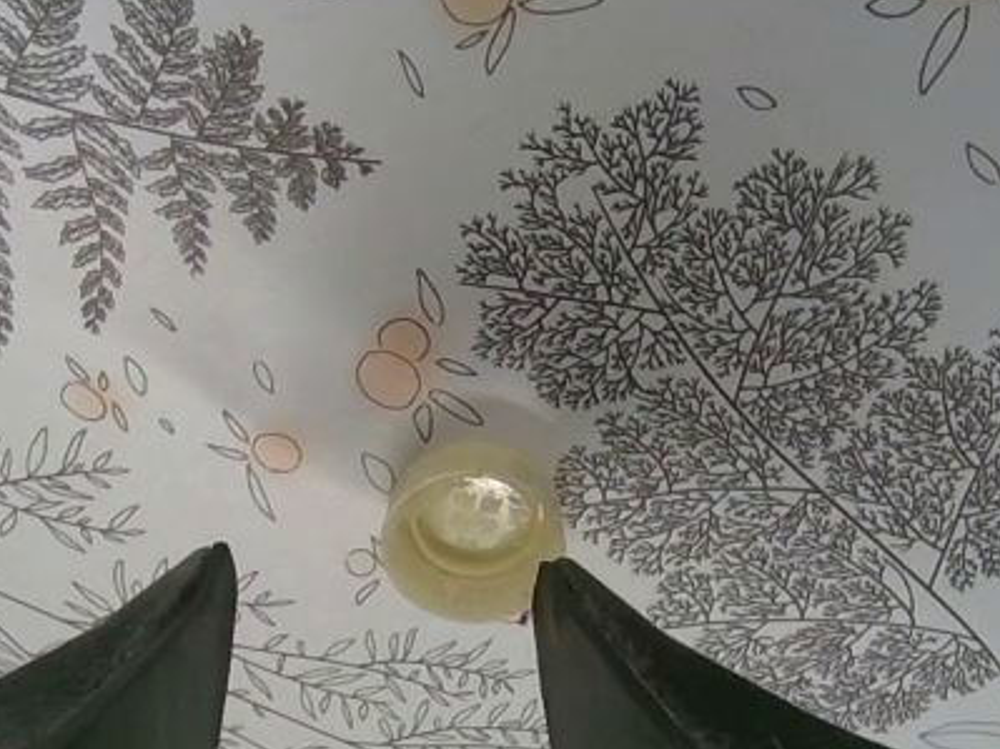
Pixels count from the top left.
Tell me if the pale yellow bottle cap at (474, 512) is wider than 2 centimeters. Yes
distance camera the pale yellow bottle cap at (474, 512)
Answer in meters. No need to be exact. 0.17 meters, roughly.
